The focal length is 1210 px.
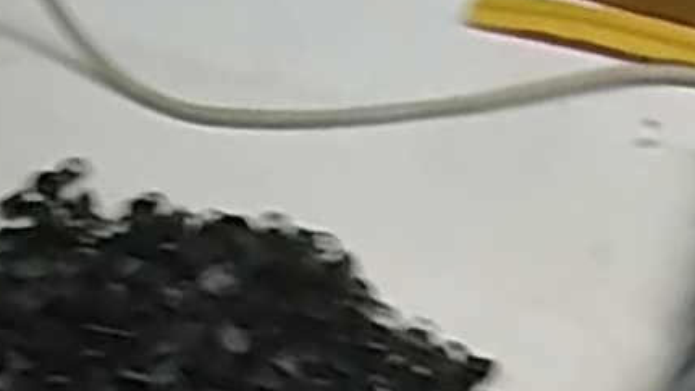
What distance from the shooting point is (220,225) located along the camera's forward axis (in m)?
0.48

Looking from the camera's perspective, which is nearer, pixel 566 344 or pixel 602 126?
pixel 566 344

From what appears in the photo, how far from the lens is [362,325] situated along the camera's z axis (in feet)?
1.49

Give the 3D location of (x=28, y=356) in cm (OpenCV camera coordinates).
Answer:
(-11.3, 5.7, 42.2)

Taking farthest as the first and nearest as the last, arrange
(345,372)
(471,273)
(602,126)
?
(602,126) > (471,273) > (345,372)

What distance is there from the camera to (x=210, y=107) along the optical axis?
0.53 meters

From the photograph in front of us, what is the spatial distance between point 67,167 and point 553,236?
203 mm

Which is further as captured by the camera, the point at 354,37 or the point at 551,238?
the point at 354,37

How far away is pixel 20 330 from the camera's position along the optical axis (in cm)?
42.6

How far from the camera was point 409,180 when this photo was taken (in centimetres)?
51.4

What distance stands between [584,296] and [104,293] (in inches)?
7.25

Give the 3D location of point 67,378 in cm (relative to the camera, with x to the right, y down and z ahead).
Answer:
(-9.7, 6.4, 41.5)

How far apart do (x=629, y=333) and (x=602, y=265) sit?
3.3 cm

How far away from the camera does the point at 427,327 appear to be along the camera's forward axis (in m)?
0.46

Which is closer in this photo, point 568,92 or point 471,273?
point 471,273

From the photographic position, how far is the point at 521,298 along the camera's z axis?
471 mm

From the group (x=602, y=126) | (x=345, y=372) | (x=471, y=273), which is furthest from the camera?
(x=602, y=126)

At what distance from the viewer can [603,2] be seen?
597 mm

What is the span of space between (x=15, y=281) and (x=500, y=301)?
185 mm

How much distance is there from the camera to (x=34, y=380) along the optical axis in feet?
1.37

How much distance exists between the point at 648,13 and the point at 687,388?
0.789 ft

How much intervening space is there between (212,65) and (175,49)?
0.065 feet

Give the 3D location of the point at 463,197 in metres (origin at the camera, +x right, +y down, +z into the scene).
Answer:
(0.048, 0.001, 0.508)
